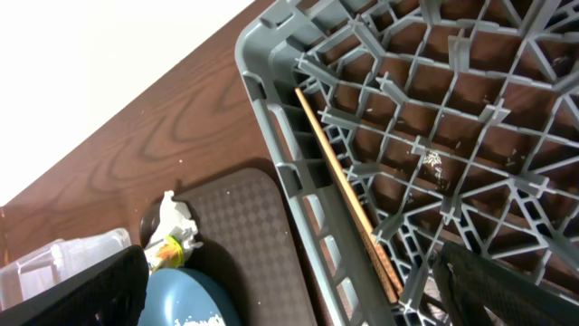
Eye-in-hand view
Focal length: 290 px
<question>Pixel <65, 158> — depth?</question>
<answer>I'd say 68.3 centimetres.</answer>
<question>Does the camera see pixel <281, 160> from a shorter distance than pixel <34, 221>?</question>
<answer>yes</answer>
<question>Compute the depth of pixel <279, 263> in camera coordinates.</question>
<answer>About 37.6 centimetres from the camera.</answer>
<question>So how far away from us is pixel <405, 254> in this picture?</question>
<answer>The depth is 28.6 centimetres.</answer>
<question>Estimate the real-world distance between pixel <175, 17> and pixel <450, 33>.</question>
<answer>I get 32.7 centimetres.</answer>
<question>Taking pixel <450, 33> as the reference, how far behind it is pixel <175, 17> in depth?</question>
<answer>Estimated 11.5 centimetres.</answer>
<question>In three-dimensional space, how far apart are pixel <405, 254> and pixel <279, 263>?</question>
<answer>They're about 16.0 centimetres apart.</answer>
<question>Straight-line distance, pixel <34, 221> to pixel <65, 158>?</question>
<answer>It comes to 24.3 centimetres.</answer>
